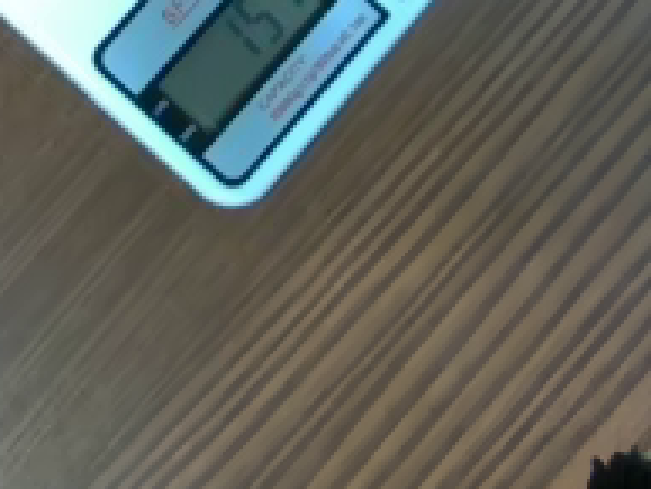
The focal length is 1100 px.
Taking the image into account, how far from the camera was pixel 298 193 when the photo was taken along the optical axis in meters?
0.324

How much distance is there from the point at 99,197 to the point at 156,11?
0.187ft

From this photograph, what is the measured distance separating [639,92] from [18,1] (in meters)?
0.185

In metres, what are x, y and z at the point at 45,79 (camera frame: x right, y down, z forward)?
(-0.081, -0.048, 0.308)

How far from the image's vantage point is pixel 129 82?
0.292m

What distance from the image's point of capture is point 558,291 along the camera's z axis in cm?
33.9

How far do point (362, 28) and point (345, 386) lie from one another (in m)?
0.102

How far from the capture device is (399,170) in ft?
1.081

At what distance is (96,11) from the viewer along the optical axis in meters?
0.289

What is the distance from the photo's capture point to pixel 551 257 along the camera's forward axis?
33.9 cm

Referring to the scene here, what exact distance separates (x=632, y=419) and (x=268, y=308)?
11.0 centimetres

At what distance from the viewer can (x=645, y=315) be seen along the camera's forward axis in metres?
0.345

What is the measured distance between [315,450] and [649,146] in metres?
0.133

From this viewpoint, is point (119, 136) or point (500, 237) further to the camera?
point (500, 237)

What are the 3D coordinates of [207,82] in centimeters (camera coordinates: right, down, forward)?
(-3.3, -4.5, 30.0)

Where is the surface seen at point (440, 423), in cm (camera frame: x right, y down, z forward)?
(3.1, 5.0, 33.3)

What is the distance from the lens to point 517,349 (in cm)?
33.7

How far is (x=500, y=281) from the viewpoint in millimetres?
336
